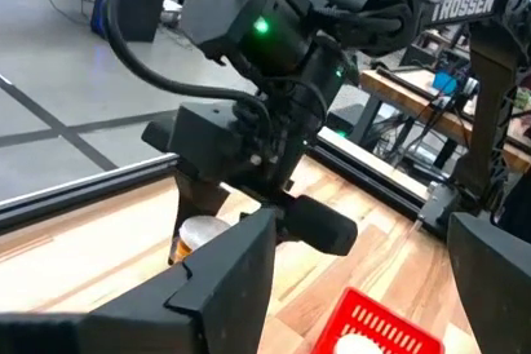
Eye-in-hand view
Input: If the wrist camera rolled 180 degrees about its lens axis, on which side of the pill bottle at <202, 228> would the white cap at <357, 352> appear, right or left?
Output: left
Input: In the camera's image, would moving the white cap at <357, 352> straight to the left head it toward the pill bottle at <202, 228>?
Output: yes
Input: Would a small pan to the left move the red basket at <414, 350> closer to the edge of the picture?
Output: yes
